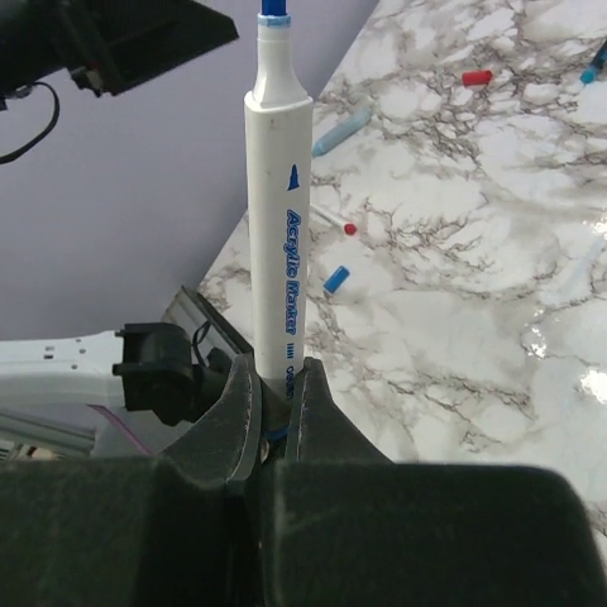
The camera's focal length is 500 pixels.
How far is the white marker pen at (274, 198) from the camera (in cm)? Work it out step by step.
Physical size ≈ 1.2 cm
Edge pixels: (248, 198), (309, 198)
Apparent size = 309 − 248 = 61 px
Depth = focal length × physical size ÷ apparent size = 500 × 1.2 ÷ 61 = 9.8 cm
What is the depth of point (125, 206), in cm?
71.5
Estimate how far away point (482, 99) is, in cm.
50.6
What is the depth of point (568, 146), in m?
0.410
